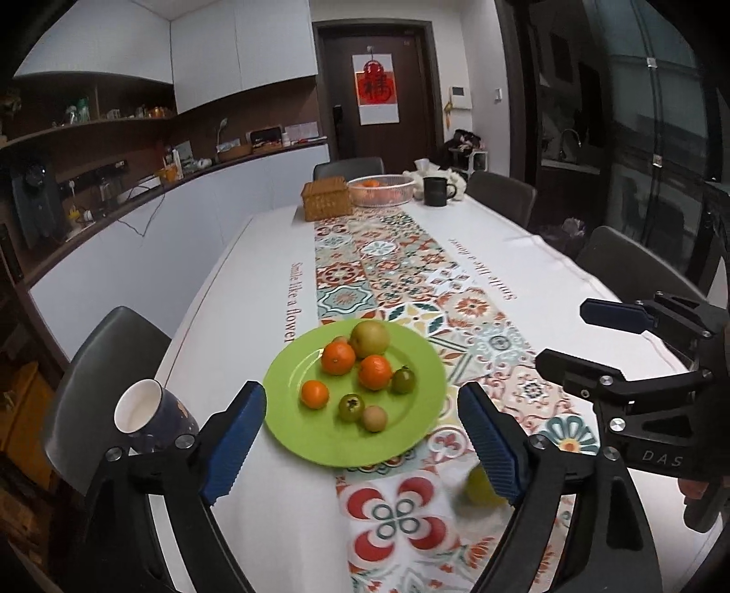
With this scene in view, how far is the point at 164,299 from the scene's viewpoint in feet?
3.448

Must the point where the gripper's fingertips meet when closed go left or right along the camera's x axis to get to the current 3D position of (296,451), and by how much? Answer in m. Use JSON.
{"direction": "left", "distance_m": 0.064}

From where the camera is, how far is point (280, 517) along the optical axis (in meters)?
0.206

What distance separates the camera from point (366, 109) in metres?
1.877

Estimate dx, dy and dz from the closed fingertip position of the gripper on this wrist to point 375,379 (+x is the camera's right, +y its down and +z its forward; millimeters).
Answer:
(15, 40, 169)

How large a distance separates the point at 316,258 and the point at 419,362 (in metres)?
0.392

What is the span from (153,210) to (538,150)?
2.337 m

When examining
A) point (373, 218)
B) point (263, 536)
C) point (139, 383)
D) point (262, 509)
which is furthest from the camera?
point (373, 218)

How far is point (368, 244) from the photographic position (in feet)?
2.180

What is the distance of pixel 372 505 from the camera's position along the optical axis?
0.699ft

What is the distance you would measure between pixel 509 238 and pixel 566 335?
0.373m

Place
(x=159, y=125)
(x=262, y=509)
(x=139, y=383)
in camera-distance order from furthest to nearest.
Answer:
(x=159, y=125)
(x=139, y=383)
(x=262, y=509)

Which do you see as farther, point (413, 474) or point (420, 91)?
point (420, 91)

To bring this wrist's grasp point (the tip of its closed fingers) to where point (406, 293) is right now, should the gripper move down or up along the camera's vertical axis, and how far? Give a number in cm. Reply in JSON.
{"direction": "up", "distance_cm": 6.5}

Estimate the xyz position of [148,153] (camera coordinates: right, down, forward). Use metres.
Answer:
(-1.540, -1.130, 1.345)

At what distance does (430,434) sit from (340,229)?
0.645m

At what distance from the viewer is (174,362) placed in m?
0.394

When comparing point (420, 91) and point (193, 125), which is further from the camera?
point (420, 91)

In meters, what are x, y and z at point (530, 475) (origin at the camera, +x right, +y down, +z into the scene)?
(0.049, 0.048, 0.061)

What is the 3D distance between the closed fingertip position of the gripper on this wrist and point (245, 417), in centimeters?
5.7

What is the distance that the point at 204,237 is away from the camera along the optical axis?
59.21 inches

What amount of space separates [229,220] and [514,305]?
1.936 meters

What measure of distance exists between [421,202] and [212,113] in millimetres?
1841

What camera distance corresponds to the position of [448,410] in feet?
0.946

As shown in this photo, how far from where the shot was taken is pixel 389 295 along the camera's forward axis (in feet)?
1.581

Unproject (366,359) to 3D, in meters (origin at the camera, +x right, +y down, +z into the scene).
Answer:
(0.005, 0.055, 0.311)
